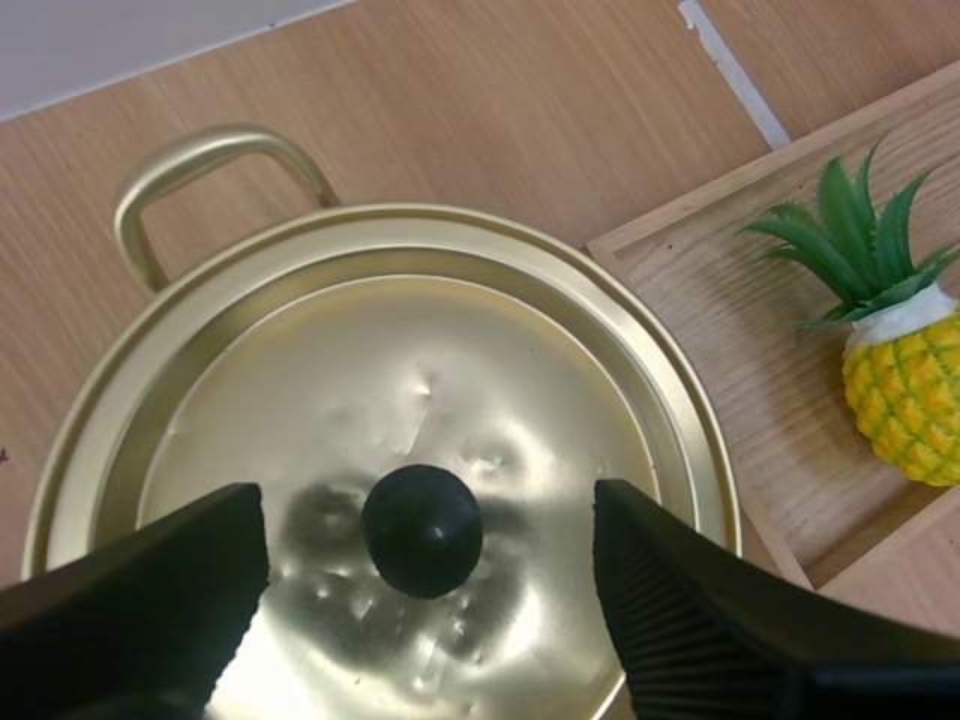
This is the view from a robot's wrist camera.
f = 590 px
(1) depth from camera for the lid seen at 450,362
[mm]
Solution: Depth: 156 millimeters.
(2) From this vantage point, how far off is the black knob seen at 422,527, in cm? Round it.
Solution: I'd say 12 centimeters.
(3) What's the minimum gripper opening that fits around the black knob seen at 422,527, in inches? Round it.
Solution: The black knob seen at 422,527: about 1 inch.
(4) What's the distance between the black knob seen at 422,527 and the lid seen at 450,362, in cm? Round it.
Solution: My estimate is 5 centimeters.
